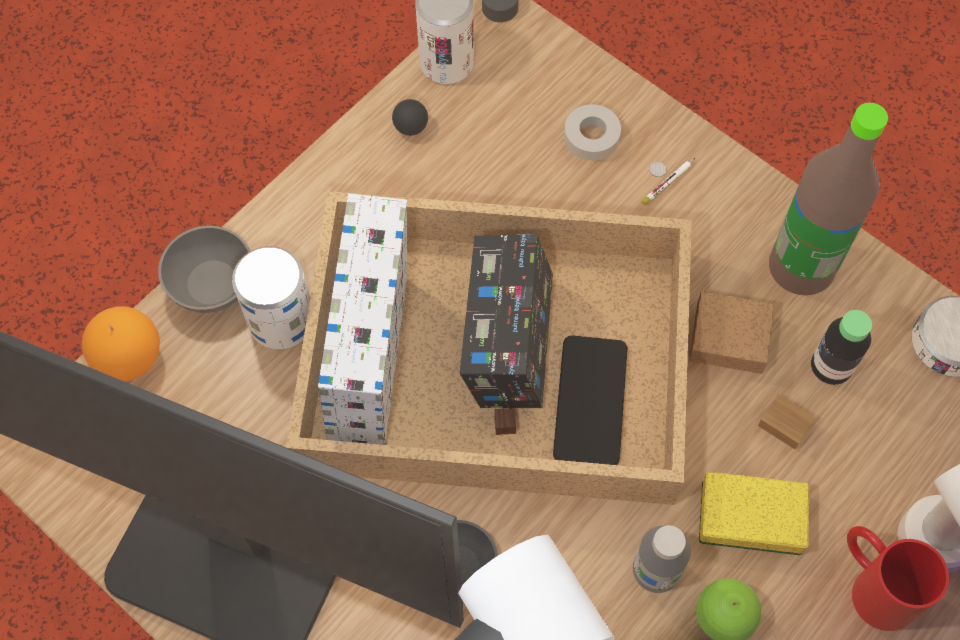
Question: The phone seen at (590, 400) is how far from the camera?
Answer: 1.44 meters

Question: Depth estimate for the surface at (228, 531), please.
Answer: 1.30 meters

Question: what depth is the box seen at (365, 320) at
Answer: 1.29 meters

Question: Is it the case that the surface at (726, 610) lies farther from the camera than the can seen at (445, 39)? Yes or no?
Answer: No

